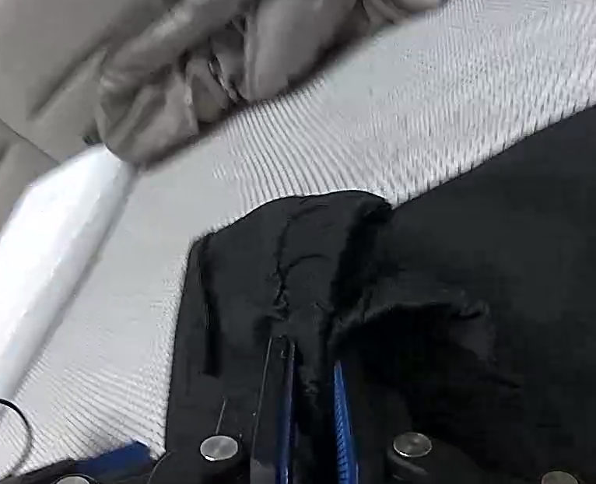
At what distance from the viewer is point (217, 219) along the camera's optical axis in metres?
0.553

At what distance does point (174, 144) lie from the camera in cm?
82.0

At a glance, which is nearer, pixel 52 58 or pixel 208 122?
pixel 208 122

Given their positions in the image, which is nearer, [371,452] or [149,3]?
[371,452]

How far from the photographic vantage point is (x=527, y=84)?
32.8cm

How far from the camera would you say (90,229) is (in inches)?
33.32

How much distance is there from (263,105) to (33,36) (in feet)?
3.813

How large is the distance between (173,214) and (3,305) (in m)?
0.370

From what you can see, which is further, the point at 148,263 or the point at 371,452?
the point at 148,263

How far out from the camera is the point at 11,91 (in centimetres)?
123.5

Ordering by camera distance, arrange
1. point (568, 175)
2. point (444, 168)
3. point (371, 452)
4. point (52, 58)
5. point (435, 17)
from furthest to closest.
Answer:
point (52, 58), point (435, 17), point (444, 168), point (568, 175), point (371, 452)

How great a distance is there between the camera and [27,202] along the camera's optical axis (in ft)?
3.268

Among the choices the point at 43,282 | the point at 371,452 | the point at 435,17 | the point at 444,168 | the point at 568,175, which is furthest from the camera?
the point at 43,282

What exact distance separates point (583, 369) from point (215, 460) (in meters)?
0.153

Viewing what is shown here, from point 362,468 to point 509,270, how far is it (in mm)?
162

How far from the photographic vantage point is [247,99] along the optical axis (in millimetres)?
713

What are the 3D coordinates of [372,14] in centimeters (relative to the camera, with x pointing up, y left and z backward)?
(31.7, -10.3, -60.7)

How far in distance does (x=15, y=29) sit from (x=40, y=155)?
0.479 m

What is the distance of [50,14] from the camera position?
139.6 cm

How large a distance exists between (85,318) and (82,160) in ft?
1.451

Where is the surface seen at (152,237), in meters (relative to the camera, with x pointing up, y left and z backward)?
(0.006, 0.210, -0.671)

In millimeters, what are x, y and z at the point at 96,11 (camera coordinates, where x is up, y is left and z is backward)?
(884, 778, -1569)

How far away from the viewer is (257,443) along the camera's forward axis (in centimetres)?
8.2
